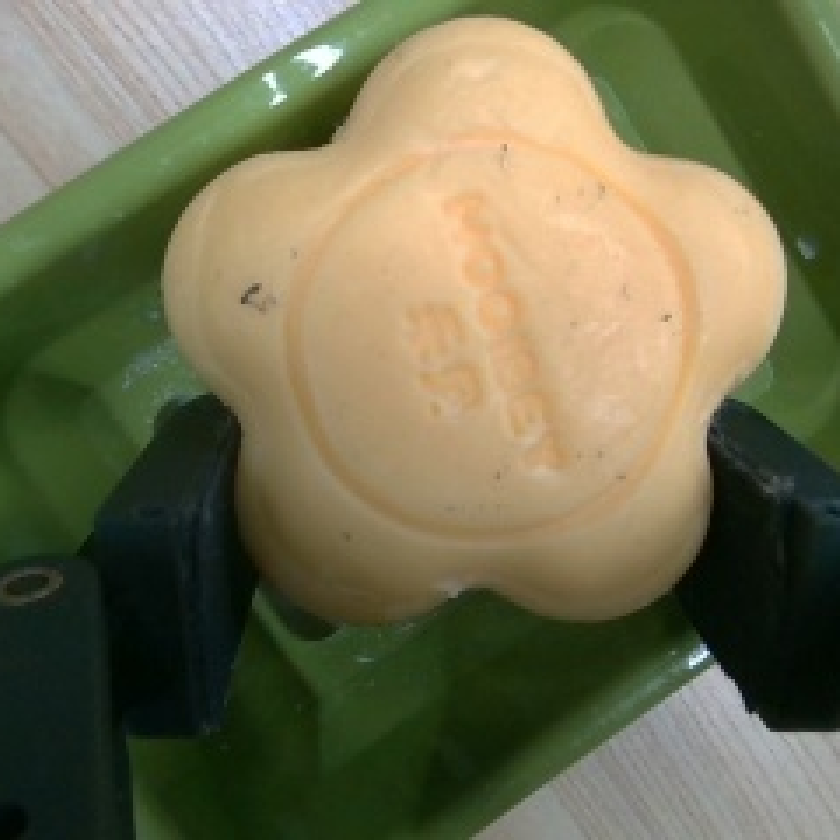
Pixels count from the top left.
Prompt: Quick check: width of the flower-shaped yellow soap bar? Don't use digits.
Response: Two inches.

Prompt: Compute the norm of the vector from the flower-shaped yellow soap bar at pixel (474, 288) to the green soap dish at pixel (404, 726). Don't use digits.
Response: Three inches.

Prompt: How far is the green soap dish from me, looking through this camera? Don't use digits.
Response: Four inches.

